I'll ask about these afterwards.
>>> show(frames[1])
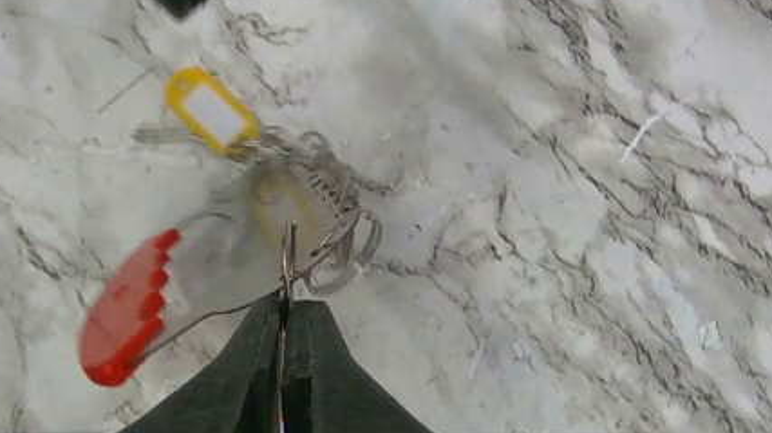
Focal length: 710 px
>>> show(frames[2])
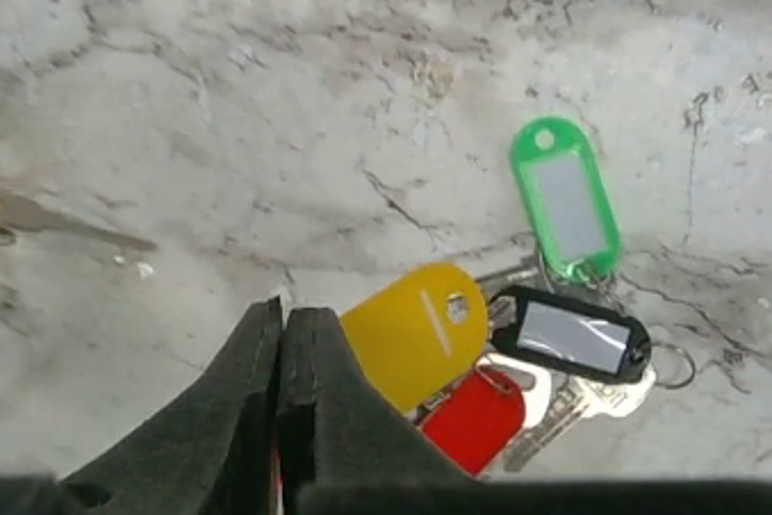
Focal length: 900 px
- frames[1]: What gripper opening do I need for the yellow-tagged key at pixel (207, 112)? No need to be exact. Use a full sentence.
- A grasp on the yellow-tagged key at pixel (207, 112) requires a jaw opening of about 24 millimeters.
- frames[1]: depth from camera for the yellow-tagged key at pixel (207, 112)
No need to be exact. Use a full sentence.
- The yellow-tagged key at pixel (207, 112) has a depth from the camera of 303 millimeters.
